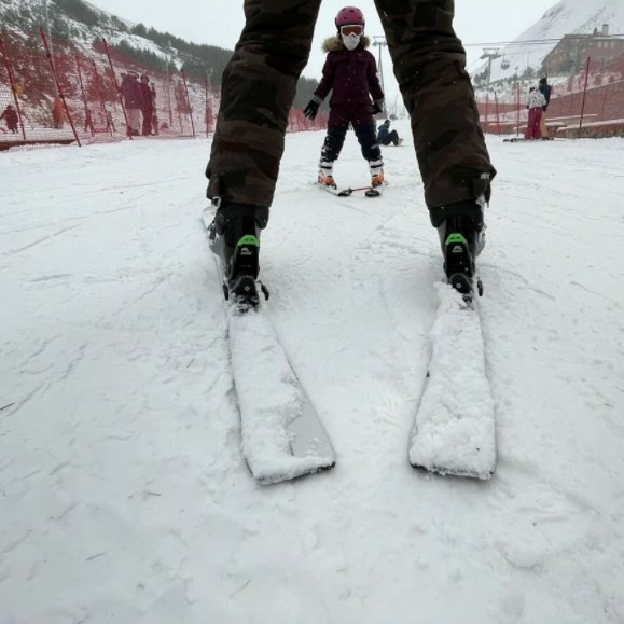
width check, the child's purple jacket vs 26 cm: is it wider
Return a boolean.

true

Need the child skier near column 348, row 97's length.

about 108 cm

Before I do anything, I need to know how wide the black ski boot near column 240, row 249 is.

about 12 cm

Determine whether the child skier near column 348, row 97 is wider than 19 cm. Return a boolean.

true

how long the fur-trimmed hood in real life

about 28 cm

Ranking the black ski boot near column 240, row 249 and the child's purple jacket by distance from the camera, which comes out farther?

the child's purple jacket

